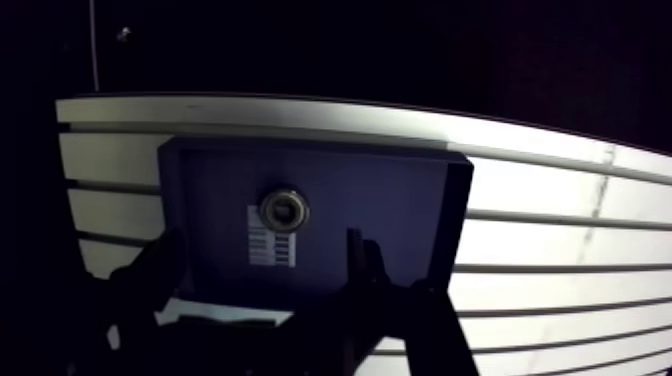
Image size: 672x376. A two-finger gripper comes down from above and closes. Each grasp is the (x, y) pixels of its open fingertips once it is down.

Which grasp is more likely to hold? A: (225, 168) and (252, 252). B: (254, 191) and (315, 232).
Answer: B

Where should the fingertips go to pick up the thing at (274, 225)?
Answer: [[249, 197], [324, 218]]

